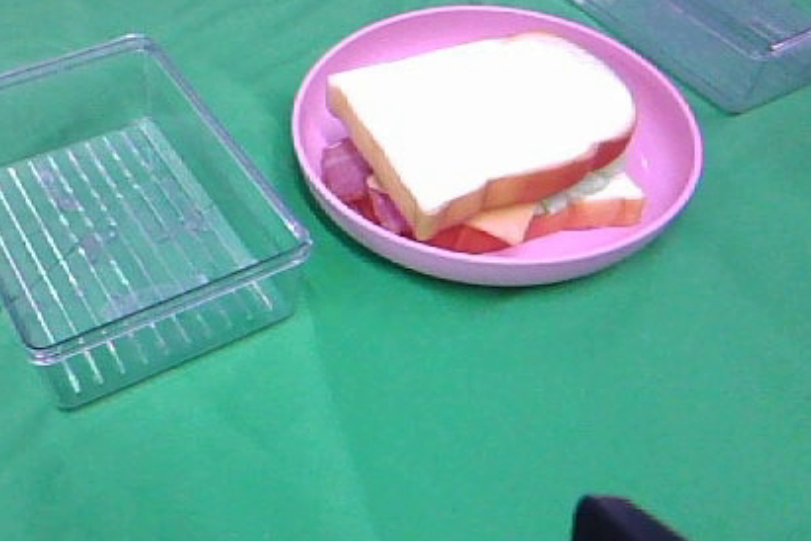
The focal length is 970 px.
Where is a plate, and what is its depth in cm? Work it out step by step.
Location: (665, 149)
Edge pixels: (294, 146), (701, 146)
Apparent size = 701 - 294 = 407 px
True size ≈ 20.8 cm
Depth = focal length × true size / apparent size = 970 × 20.8 / 407 = 49.6 cm
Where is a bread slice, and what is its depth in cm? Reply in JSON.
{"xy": [482, 125], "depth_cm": 49.4}
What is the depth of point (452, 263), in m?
0.458
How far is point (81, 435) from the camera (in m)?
0.426
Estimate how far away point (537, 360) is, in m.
0.449
